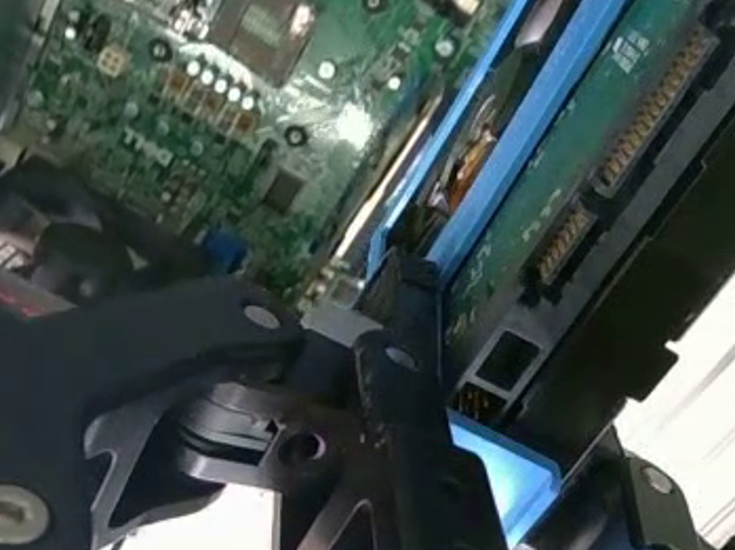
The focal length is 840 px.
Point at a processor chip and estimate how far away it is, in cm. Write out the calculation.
Position in the image: (266, 22)
Opposite edges: (222, 0), (305, 49)
Size in pixels = √((305 - 222)² + (49 - 0)²) = 96 px
Real size ≈ 4.3 cm
Distance from the camera = focal length · real size / size in pixels = 840 · 4.3 / 96 = 37.6 cm
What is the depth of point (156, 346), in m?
0.094
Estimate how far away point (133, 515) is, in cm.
10.1
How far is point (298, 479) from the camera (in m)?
0.107
